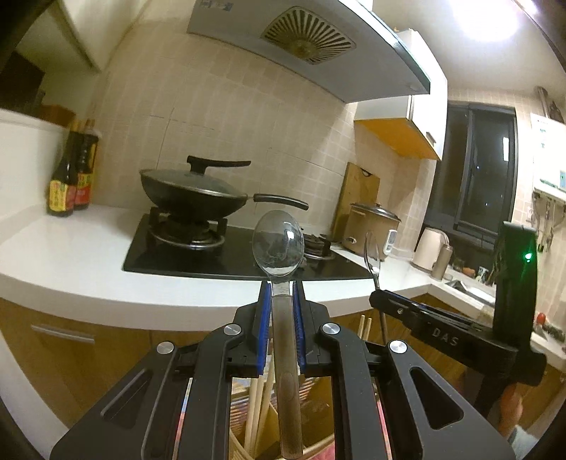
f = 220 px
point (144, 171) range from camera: 46.2 cm
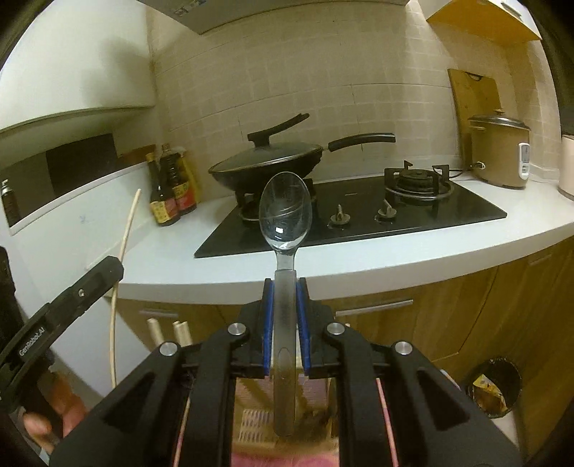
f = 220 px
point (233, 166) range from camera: 48.3 cm
